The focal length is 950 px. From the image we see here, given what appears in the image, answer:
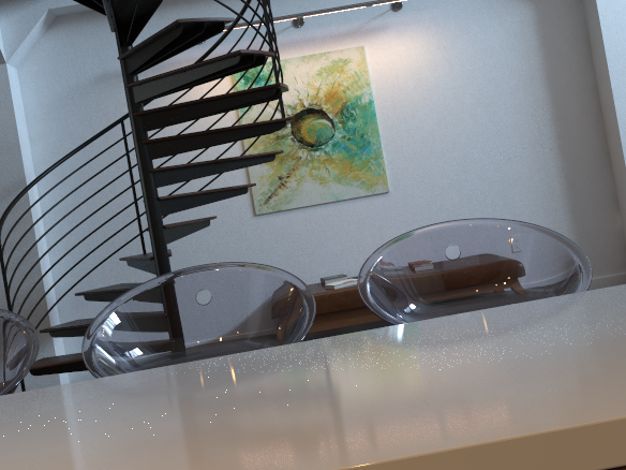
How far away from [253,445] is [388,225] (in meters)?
6.59

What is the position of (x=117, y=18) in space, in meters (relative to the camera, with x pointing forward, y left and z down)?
(5.69, 1.18, -1.31)

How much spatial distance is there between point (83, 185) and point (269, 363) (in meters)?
5.46

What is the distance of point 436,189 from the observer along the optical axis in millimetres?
7688

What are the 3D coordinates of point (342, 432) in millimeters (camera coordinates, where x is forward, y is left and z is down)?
(1128, -34, 231)

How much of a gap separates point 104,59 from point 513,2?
11.0 feet

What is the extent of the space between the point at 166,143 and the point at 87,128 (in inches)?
66.9

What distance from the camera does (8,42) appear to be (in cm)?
722

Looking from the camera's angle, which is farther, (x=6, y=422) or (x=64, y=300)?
(x=64, y=300)

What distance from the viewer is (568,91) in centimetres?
770

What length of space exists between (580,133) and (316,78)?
2.19m

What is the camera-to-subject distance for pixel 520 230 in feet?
7.73

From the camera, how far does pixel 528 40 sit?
768 cm

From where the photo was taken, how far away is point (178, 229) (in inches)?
253

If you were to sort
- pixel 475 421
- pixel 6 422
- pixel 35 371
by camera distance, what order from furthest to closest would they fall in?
pixel 35 371 → pixel 6 422 → pixel 475 421

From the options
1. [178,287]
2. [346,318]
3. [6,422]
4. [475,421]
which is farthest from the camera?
[346,318]

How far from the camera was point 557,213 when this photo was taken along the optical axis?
7.73 metres

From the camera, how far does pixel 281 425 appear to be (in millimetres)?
1218

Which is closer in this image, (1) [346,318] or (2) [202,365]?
(2) [202,365]

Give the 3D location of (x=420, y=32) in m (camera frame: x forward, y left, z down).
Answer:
(7.64, -0.87, -1.64)

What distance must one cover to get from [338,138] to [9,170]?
2.58m

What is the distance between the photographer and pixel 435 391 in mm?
1260

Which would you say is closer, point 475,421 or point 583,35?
point 475,421
